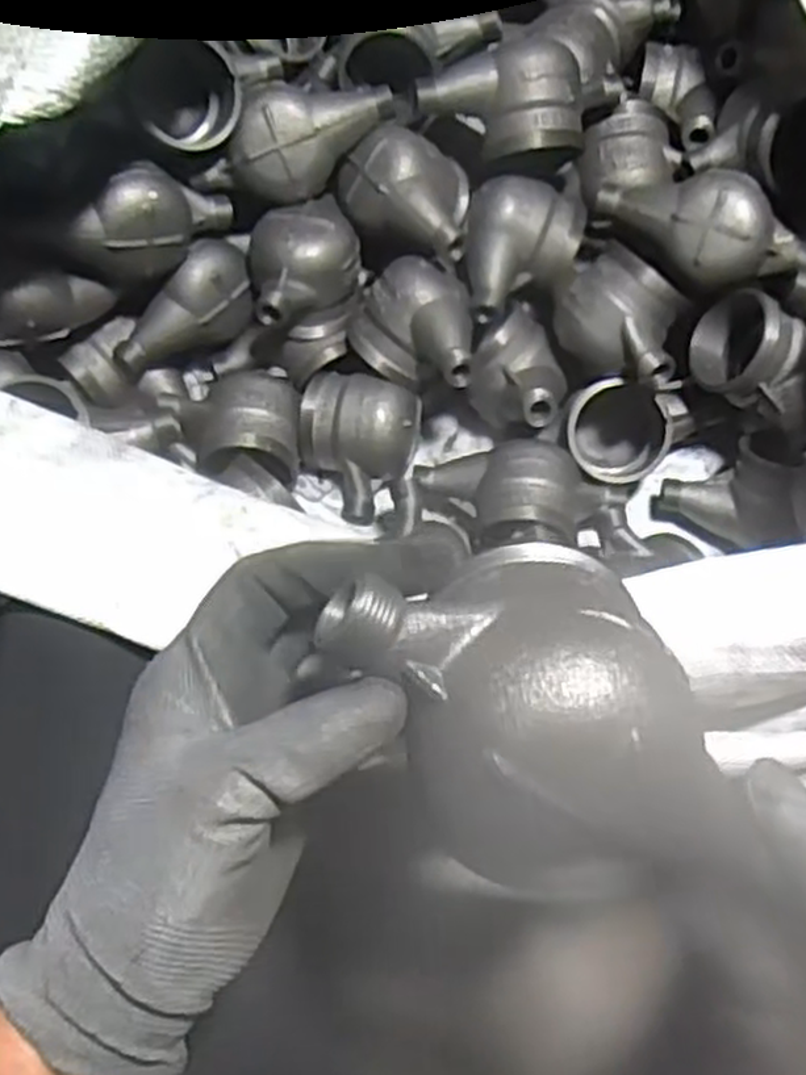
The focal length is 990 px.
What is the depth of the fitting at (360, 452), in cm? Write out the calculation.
Edges: (359, 373), (360, 525)
Real span: about 11.9 cm
Span in the image = sqrt((360 - 359)^2 + (525 - 373)^2) = 152 px
Depth = focal length * real span / span in the image = 990 * 11.9 / 152 = 77.5 cm
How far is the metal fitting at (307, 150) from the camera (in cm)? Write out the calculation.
Edges: (241, 113), (392, 113)
Real span: about 11.2 cm
Span in the image = 392 - 241 = 151 px
Depth = focal length * real span / span in the image = 990 * 11.2 / 151 = 73.4 cm
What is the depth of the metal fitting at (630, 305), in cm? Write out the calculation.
Edges: (561, 288), (672, 376)
Real span: about 10.5 cm
Span in the image = sqrt((672 - 561)^2 + (376 - 288)^2) = 142 px
Depth = focal length * real span / span in the image = 990 * 10.5 / 142 = 73.2 cm
